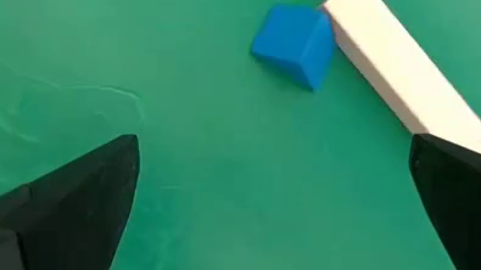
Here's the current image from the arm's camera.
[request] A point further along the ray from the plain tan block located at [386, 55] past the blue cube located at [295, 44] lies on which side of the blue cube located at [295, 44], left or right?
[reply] left
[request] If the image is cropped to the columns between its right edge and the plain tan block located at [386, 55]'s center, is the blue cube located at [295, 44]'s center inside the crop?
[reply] no
